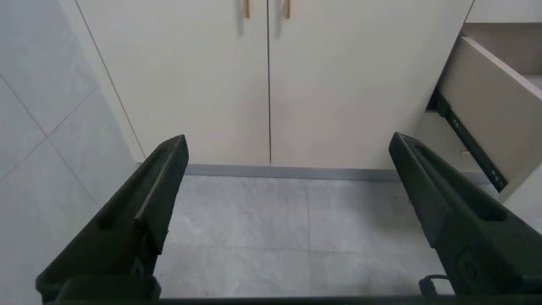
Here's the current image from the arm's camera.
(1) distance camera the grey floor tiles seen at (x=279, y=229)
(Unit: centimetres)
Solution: 88.1
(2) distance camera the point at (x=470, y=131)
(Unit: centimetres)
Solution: 58.6
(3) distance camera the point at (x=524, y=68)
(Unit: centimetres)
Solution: 78.2
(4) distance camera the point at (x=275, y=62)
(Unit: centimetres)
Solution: 66.9
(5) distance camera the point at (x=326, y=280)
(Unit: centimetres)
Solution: 75.7
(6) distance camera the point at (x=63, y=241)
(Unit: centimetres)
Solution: 63.3
